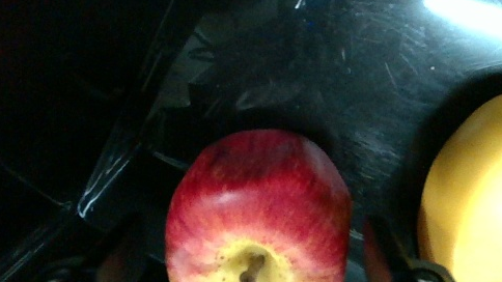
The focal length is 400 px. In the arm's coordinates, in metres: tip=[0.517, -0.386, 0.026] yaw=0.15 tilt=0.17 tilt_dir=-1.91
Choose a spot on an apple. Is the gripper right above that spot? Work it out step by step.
Apple: pixel (258, 220)
Where the gripper would land: (253, 239)
Offset right in the picture ≈ 0.008 m
Offset up in the picture ≈ 0.031 m
Picture right, in the arm's axes = (cos(yaw), sin(yaw)) = (cos(0.15), sin(0.15)) = (0.989, 0.149)
Picture up, in the arm's axes = (-sin(yaw), cos(yaw)) = (-0.149, 0.989)
Move = offset right · picture right + offset up · picture up = 0.008 · (0.989, 0.149) + 0.031 · (-0.149, 0.989) = (0.003, 0.032) m
New position = tip + move = (0.517, -0.386) + (0.003, 0.032) = (0.520, -0.354) m
Length of the move = √(0.003² + 0.032²) = 0.032 m
Lined up (within 0.02 m)? 0.032 ≥ 0.02, so no
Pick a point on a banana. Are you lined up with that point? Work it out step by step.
Banana: pixel (500, 168)
Where the gripper would land: (253, 239)
Offset right in the picture ≈ 0.091 m
Offset up in the picture ≈ 0.035 m
Picture right, in the arm's axes = (cos(yaw), sin(yaw)) = (cos(0.15), sin(0.15)) = (0.989, 0.149)
Picture up, in the arm's axes = (-sin(yaw), cos(yaw)) = (-0.149, 0.989)
Move = offset right · picture right + offset up · picture up = 0.091 · (0.989, 0.149) + 0.035 · (-0.149, 0.989) = (0.085, 0.048) m
New position = tip + move = (0.517, -0.386) + (0.085, 0.048) = (0.602, -0.338) m
Length of the move = √(0.085² + 0.048²) = 0.098 m
Lined up (within 0.02 m)? 0.098 ≥ 0.02, so no
